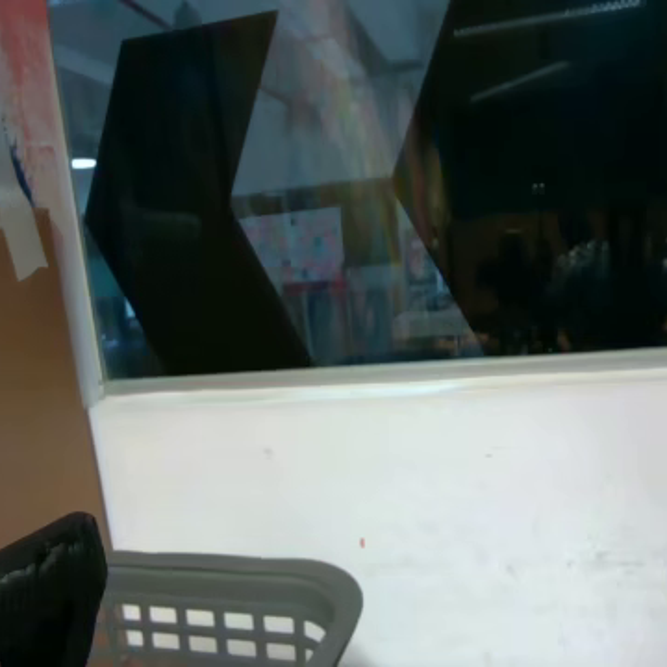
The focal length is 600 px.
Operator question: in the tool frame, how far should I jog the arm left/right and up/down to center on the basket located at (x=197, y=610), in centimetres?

Left by 14.7 centimetres / down by 33.2 centimetres

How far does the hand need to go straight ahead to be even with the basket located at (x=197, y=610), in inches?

About 10.1 inches

